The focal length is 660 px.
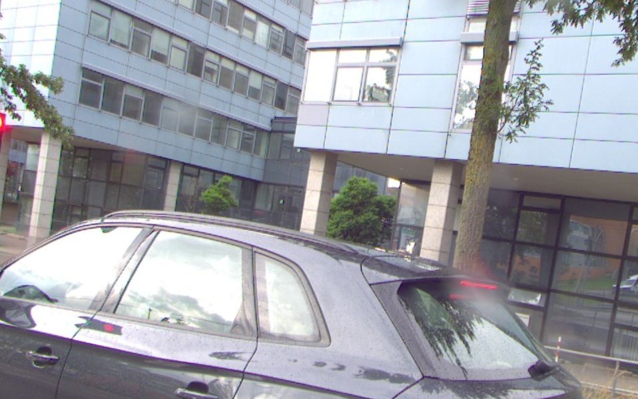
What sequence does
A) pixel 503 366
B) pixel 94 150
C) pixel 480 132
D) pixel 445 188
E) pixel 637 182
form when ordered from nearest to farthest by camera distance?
pixel 503 366, pixel 480 132, pixel 637 182, pixel 445 188, pixel 94 150

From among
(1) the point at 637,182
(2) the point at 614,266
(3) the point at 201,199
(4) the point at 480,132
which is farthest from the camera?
(3) the point at 201,199

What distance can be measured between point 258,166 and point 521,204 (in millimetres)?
23644

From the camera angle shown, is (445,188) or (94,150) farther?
(94,150)

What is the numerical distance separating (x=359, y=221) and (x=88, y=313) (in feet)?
86.6

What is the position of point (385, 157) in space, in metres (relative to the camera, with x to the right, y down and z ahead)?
(2.22, -1.32, 21.88)

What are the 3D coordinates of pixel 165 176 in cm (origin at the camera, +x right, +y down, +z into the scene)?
(-894, -122, 3985)

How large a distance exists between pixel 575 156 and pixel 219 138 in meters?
30.8

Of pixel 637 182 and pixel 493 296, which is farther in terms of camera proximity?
pixel 637 182

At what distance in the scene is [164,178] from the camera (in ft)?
131

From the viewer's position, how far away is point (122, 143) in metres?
36.9

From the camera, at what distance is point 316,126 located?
2298cm

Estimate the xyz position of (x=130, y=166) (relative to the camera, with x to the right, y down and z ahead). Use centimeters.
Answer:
(-1211, -196, 4439)

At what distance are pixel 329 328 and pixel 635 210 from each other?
22.3m

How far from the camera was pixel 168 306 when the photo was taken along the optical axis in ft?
11.3

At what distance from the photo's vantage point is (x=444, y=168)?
66.5 feet

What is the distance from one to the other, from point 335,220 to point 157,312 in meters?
26.4

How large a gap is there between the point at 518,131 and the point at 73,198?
40426 millimetres

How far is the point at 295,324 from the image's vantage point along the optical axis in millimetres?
2570

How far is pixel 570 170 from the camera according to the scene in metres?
17.6

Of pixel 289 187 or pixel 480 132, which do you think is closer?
pixel 480 132

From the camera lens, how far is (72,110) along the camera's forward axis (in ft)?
114

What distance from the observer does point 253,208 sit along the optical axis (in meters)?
45.6
